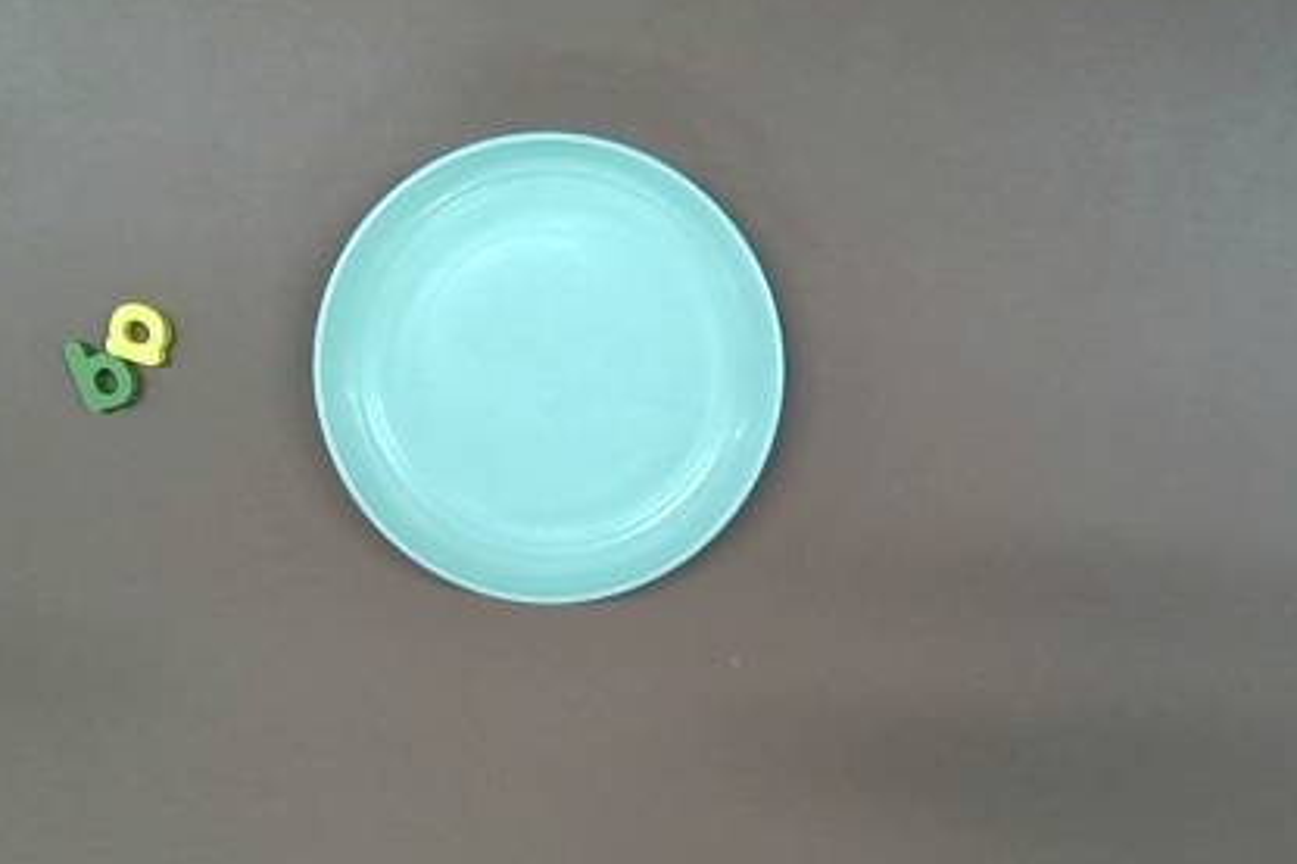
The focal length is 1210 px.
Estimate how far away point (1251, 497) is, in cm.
54.4
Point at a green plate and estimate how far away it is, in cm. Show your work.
Pixel: (544, 344)
Opposite edges: (548, 135), (548, 603)
Span in pixels = 603 - 135 = 468 px
True span ≈ 19.9 cm
Distance from the camera = focal length * true span / span in pixels = 1210 * 19.9 / 468 = 51.5 cm
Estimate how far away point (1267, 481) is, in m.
0.542
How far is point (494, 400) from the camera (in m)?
0.527
